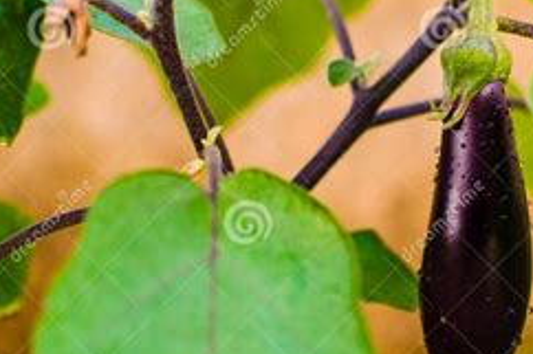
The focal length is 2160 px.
Query: Depth estimate for the purple eggplant at x=476, y=251, please.
Result: Approx. 68.5 cm
Query: Depth estimate for the small young leaf at x=210, y=324, please.
Result: Approx. 60.4 cm
Query: For the log: distance between the purple eggplant at x=476, y=251 and the small young leaf at x=210, y=324?
Result: Approx. 11.5 cm
